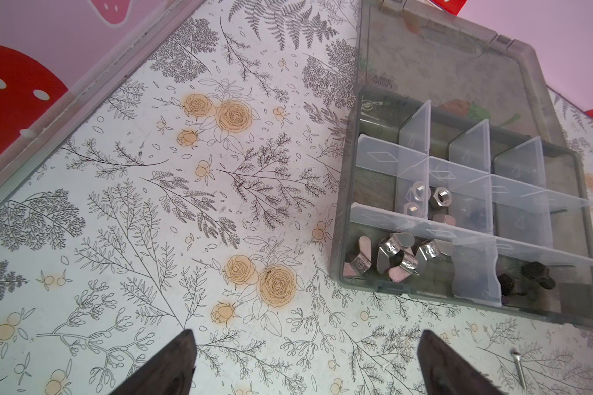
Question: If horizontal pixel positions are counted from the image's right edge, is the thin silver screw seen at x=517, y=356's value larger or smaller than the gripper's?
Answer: smaller

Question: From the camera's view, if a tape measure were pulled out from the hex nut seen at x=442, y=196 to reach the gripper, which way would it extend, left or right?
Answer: left

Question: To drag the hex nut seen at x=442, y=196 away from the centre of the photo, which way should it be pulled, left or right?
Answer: right

